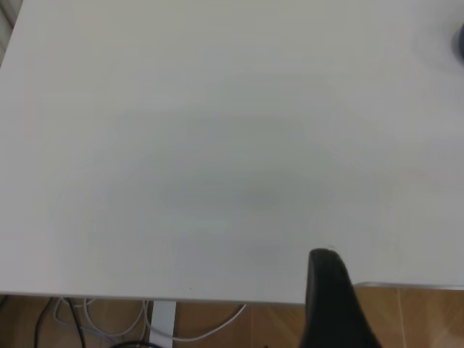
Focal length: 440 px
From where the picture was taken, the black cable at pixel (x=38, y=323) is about 1.19 metres away.
